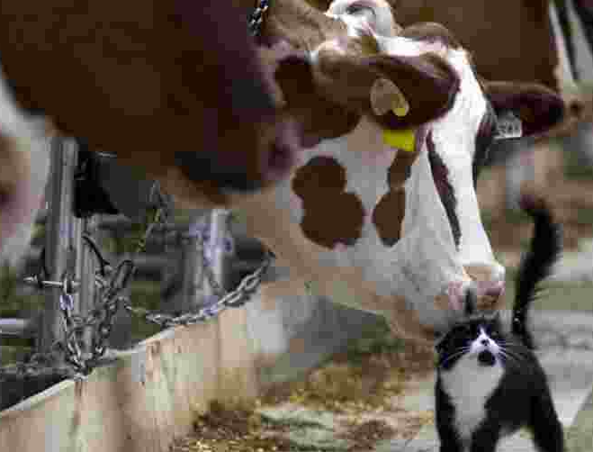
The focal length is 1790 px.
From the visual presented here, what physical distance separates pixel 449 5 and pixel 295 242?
3256 millimetres

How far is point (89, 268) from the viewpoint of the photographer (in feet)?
18.7

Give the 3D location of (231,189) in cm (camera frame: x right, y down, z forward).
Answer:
(-12, -7, 337)

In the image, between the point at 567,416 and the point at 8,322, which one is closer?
the point at 8,322

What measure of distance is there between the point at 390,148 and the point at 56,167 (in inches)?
44.8

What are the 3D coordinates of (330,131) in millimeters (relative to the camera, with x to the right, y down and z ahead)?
(89, -248, 4657)

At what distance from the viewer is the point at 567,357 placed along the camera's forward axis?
8.41 m

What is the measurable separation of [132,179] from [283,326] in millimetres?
2772

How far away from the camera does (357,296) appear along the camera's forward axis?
187 inches

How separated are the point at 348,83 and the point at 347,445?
2297 millimetres

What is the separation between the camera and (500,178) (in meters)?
14.9

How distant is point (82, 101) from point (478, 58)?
4866mm

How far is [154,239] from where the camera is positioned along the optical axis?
7.23 metres

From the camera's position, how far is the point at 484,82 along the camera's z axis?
6.01 m

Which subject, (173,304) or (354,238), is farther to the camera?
(173,304)

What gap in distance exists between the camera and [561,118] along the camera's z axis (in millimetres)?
6280

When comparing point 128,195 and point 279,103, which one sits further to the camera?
point 128,195

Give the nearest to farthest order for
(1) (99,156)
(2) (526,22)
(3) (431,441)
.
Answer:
(1) (99,156) → (3) (431,441) → (2) (526,22)

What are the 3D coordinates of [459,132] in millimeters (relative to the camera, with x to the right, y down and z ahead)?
(454, -260, 4979)

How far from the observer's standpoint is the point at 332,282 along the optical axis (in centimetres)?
476

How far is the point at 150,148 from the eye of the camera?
333 cm

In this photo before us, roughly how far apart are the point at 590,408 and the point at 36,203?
4.50 m

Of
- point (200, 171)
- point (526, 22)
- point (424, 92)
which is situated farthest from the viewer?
point (526, 22)
